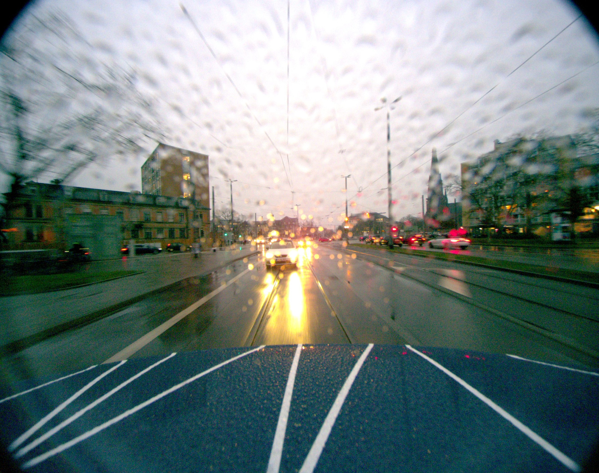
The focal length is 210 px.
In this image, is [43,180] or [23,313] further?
[43,180]

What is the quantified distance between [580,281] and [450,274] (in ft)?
10.6

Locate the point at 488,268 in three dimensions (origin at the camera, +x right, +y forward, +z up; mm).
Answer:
(7830, 8774, -1232)

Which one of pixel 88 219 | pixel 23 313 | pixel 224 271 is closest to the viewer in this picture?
pixel 23 313

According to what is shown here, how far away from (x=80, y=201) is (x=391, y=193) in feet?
197

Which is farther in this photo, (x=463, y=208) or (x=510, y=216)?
(x=463, y=208)

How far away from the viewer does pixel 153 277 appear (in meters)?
9.65

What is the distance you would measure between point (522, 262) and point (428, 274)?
766 cm

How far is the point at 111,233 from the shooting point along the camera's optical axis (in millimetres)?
19594

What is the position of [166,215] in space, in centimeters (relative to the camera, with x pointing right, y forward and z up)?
(-3525, 5532, 614)

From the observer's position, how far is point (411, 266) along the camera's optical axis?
1052 centimetres

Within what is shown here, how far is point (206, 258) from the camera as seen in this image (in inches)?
690

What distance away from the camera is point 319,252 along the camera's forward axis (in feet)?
71.4

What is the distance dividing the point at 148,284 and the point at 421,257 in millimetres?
14975

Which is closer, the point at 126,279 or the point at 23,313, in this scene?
the point at 23,313

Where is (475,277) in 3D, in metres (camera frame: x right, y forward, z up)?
(6.26, 7.54, -1.40)

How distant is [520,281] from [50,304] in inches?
551

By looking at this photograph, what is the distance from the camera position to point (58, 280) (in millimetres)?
9243

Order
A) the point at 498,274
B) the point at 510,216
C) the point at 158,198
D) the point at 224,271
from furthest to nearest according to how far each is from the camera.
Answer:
the point at 158,198
the point at 510,216
the point at 224,271
the point at 498,274

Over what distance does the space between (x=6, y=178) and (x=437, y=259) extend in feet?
69.1

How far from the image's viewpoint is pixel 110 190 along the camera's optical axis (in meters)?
49.6

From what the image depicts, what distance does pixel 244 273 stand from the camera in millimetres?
10396

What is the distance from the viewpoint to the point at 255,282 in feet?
26.5
